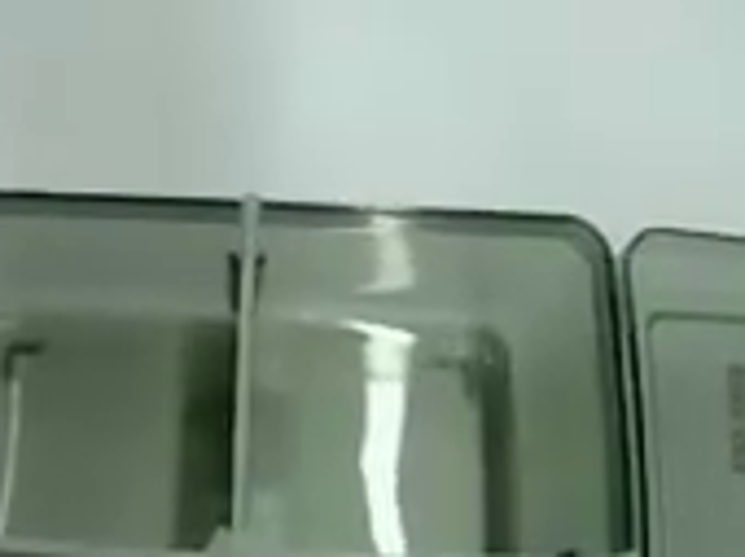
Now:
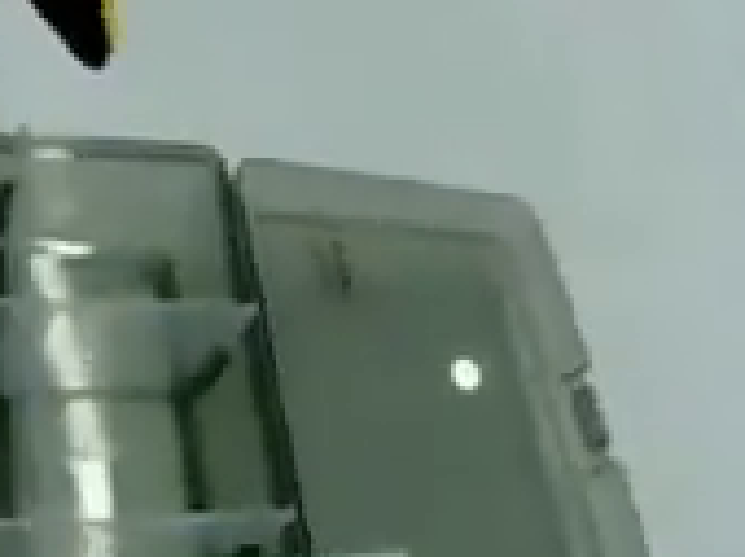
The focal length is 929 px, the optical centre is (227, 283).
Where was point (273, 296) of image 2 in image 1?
[660, 453]
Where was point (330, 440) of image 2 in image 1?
out of view
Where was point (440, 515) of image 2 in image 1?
out of view
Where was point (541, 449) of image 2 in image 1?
out of view
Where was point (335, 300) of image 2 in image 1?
out of view
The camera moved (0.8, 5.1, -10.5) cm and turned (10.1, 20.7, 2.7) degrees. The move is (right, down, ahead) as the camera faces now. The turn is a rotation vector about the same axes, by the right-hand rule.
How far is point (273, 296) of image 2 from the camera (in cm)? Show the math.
Match in image 1: (660, 453)
Lens distortion: too large to triangulate
Estimated depth ≈ 26.1 cm
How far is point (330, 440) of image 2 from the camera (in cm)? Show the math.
Match in image 1: out of view, so can't triangulate
Estimated depth ≈ 24.6 cm
